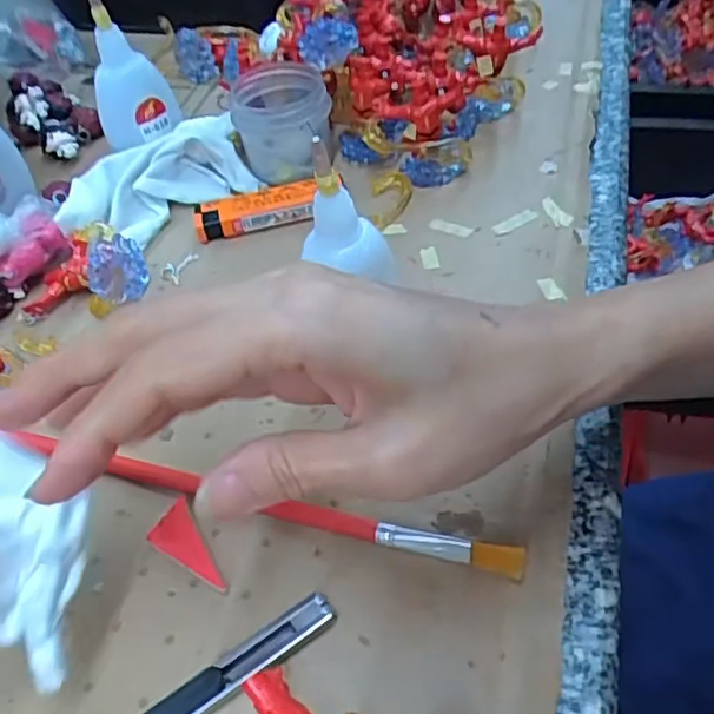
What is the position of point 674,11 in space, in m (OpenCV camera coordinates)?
(0.386, -0.420, 0.880)

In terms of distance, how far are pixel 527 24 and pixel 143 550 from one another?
41.7 cm

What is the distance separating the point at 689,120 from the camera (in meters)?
0.699

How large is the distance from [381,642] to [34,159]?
0.382m

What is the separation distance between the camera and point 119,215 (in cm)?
39.3

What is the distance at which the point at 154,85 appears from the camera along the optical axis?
419 millimetres

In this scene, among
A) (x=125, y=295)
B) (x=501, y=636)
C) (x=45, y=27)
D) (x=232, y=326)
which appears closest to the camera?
(x=232, y=326)

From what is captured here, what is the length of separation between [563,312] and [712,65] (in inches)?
30.07

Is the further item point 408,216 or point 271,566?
point 408,216

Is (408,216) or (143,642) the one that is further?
(408,216)

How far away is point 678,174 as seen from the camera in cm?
71.1

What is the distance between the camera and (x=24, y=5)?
54.1 cm

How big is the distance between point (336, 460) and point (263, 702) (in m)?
0.066

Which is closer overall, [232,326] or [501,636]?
[232,326]

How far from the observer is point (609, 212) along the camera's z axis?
37.7 cm

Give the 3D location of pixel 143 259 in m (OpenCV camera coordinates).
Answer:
(-0.110, -0.050, 0.373)

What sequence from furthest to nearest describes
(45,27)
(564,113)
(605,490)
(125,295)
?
(45,27)
(564,113)
(125,295)
(605,490)

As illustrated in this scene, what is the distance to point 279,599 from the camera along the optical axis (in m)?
0.246

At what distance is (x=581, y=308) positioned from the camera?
21.8 cm

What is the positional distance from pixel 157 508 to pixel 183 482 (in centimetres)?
1.5

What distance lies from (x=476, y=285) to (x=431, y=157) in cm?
8.9

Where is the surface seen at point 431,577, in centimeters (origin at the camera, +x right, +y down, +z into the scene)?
(2.5, 7.5, 24.5)

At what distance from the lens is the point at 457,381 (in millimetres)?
184
